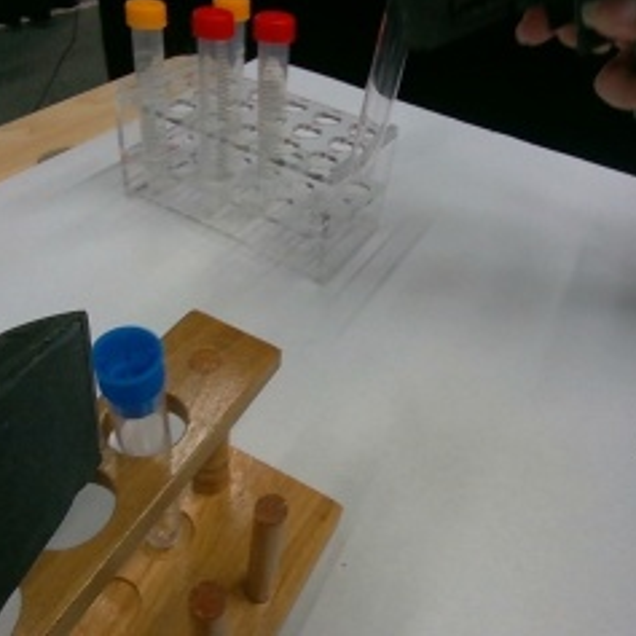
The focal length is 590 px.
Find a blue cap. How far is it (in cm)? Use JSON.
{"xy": [127, 347], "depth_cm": 13.5}
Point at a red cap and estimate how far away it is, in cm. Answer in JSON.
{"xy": [275, 28], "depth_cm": 30.4}
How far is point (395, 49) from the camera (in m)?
0.251
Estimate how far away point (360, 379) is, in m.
0.297
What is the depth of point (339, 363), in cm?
30.3
